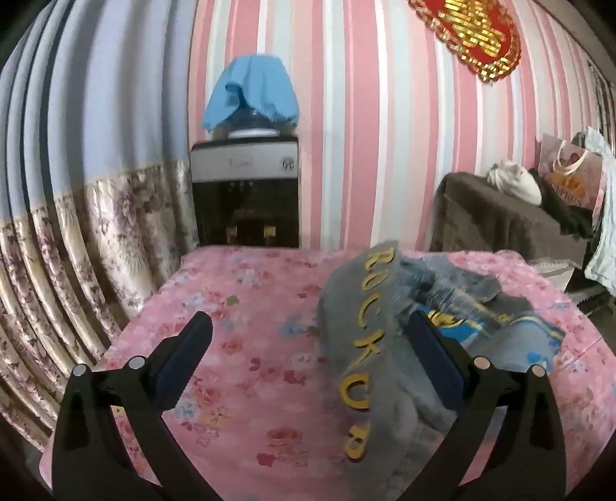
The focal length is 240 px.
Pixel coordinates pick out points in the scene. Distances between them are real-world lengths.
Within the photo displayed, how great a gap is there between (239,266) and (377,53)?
3.269 feet

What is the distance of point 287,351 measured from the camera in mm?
307

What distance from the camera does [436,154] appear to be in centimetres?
89.8

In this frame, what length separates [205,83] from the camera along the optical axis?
0.796 m

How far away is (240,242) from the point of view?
81.1 centimetres

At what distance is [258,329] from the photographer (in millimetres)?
345

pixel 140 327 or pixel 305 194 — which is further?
pixel 305 194

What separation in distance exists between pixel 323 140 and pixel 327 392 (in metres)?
0.907

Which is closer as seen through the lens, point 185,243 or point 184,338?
point 184,338

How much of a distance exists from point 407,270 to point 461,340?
164 mm

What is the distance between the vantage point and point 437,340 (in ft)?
0.258

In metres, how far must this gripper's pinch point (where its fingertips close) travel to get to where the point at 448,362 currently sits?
0.082

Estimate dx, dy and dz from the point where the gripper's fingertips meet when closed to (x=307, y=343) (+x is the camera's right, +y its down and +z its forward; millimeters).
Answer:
(0, 102, 190)

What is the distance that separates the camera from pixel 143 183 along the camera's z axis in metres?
0.561

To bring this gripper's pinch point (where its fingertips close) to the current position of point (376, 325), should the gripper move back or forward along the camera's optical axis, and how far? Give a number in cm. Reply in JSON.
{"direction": "forward", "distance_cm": 9.8}

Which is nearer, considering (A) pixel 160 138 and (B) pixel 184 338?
(B) pixel 184 338

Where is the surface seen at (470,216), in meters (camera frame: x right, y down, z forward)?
(0.604, -0.115, 0.730)

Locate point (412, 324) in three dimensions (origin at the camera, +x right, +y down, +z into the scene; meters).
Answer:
(0.049, 0.036, 0.101)

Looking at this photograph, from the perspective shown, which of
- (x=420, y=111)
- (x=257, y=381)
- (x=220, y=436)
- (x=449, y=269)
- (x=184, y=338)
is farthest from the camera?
(x=420, y=111)

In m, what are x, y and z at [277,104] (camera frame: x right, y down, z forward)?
(-0.096, -0.446, 0.640)

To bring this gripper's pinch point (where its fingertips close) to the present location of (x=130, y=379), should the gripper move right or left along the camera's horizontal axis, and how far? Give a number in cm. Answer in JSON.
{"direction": "left", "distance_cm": 5.6}

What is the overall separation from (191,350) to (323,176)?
96.4 cm

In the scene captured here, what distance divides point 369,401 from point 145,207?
28.67 inches

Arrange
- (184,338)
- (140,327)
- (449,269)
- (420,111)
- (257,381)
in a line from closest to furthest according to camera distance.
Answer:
(184,338), (257,381), (140,327), (449,269), (420,111)

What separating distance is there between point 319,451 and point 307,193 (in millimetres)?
945

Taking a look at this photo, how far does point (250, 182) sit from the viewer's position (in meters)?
0.677

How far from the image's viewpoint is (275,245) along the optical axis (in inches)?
31.81
